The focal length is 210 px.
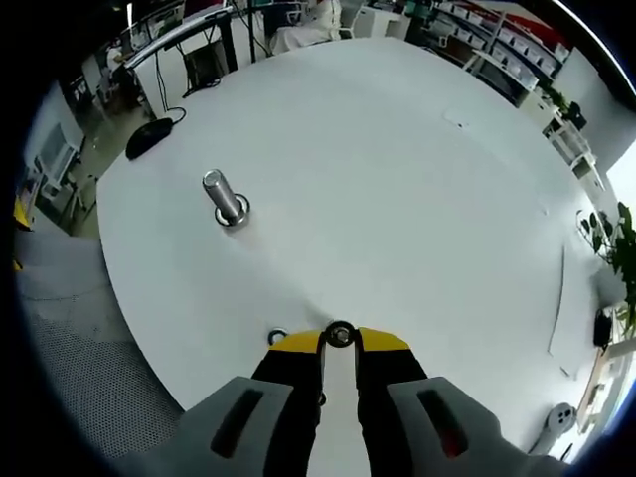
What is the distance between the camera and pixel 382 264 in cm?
19.2

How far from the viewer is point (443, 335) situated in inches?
6.60

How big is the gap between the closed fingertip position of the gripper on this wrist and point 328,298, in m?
0.05

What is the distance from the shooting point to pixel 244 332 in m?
0.16

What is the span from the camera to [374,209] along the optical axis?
0.21 meters

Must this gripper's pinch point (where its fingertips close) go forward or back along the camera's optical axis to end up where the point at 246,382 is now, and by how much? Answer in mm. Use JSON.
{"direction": "back", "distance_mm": 72}

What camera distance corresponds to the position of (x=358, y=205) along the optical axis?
215 mm

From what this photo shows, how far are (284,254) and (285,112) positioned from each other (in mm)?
223

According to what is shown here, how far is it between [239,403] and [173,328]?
17.2 cm

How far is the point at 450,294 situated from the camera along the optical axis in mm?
184

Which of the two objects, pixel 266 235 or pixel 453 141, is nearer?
pixel 266 235

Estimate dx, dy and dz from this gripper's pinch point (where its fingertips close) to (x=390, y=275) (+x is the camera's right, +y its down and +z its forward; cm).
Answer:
(4.5, -2.0, 6.1)

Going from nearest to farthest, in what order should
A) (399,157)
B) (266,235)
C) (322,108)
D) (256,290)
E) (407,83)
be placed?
(256,290) → (266,235) → (399,157) → (322,108) → (407,83)

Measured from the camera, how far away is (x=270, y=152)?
0.779 ft

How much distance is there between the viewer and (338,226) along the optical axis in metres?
0.20

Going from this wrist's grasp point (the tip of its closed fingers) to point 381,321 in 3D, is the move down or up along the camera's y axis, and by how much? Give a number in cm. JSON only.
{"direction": "down", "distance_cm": 1.9}

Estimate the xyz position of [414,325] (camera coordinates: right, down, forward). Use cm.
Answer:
(7.9, 8.2, 17.1)

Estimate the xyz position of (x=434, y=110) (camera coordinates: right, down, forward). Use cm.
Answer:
(20.4, -24.7, 31.6)

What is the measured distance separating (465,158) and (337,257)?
0.876 ft

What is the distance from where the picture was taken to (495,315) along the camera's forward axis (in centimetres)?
17.6

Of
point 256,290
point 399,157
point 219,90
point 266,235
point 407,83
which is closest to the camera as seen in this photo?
point 256,290

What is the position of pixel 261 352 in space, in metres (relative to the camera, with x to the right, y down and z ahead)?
(-0.059, 0.099, 0.154)

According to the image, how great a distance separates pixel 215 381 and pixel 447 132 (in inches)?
18.43

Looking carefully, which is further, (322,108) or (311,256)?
(322,108)

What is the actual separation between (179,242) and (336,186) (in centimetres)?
18.5

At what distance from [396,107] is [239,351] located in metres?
0.41

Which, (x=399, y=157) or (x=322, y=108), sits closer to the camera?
(x=399, y=157)
